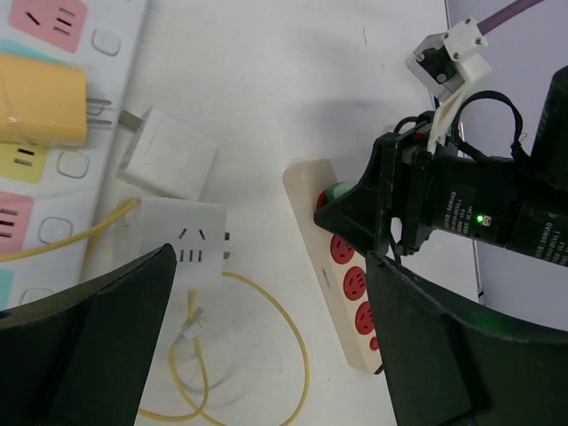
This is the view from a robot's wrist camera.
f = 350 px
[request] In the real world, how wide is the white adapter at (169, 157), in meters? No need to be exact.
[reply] Somewhere near 0.06 m.
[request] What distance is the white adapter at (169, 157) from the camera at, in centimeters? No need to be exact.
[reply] About 25 cm from the camera.
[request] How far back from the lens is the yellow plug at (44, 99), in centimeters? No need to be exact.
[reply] Estimated at 18 cm.
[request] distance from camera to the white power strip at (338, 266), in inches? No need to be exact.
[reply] Somewhere near 14 in.
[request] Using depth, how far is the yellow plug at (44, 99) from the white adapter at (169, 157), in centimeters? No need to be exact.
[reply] Around 8 cm.
